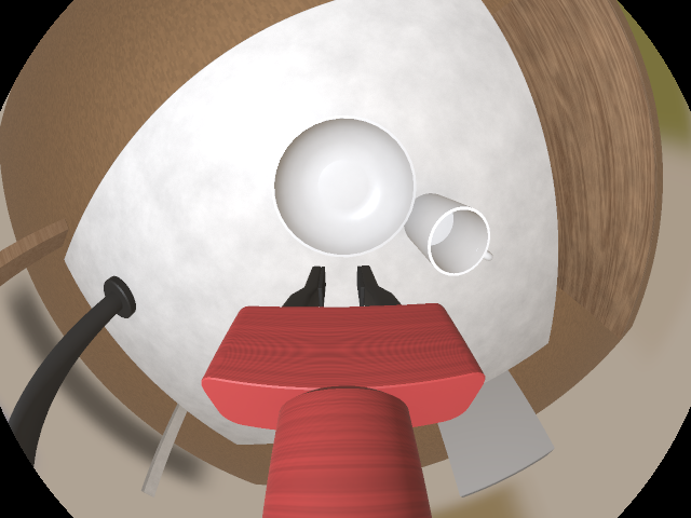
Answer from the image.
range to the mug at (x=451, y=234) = 11.1 in
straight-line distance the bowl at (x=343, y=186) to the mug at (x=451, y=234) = 6.0 in
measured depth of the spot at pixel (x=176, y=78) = 27.7 in
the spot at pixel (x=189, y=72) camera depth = 27.8 in
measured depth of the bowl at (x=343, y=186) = 10.3 in
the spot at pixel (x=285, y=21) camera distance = 6.8 in
